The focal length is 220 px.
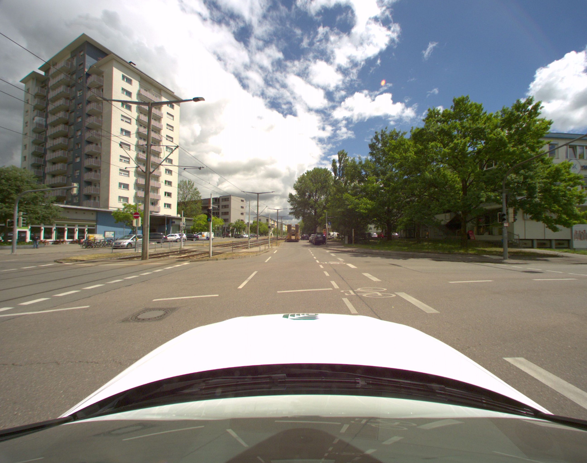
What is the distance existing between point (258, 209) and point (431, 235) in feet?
98.6

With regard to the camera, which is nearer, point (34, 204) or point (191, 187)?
point (34, 204)

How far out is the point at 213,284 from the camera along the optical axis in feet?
22.3

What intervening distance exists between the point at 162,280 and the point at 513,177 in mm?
18894

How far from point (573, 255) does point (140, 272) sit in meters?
26.2

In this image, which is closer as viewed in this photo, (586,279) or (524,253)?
(586,279)

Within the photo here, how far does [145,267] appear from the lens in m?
10.5

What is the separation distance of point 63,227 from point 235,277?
43.8 m

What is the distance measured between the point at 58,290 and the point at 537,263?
20.4 metres

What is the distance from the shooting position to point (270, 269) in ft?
31.7

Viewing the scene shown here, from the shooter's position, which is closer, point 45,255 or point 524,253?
point 524,253

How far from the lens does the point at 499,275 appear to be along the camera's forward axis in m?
7.76

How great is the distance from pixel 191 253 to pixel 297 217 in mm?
47747

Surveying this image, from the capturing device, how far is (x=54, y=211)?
85.9ft

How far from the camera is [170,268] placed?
10251mm

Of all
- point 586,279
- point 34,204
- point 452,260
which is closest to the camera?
point 586,279

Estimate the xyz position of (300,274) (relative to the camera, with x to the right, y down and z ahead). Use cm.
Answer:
(12, 166, 840)

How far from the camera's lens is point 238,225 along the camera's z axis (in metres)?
75.8

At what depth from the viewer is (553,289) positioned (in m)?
5.62

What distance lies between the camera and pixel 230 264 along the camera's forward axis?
11485 mm

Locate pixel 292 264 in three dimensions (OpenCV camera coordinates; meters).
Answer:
(-0.27, 1.73, 11.24)

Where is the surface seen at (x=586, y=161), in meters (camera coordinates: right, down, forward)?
(27.53, -6.50, 20.90)

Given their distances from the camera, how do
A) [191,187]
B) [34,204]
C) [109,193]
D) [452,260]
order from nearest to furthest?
[452,260] < [34,204] < [109,193] < [191,187]
